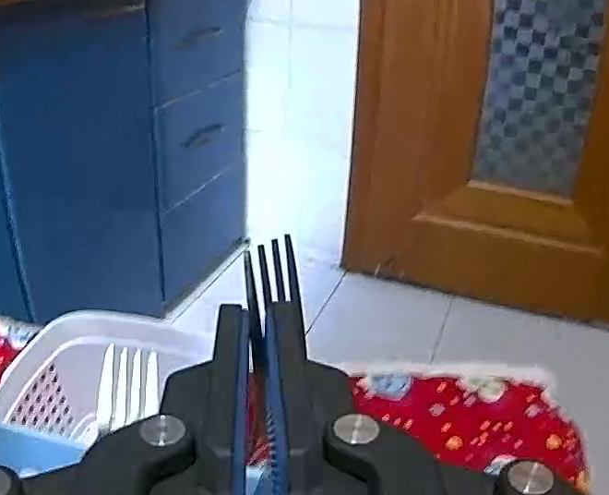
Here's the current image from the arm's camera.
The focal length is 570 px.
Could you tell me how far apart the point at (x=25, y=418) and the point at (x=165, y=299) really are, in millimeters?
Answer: About 1022mm apart.
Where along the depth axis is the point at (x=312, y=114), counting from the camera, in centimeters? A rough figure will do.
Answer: I'd estimate 139cm.
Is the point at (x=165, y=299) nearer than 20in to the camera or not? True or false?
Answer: false
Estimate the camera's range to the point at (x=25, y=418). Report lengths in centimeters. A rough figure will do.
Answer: 30cm, roughly.
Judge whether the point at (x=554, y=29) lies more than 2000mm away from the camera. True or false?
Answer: false
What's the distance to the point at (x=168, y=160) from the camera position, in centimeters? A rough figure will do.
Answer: Depth: 116cm.
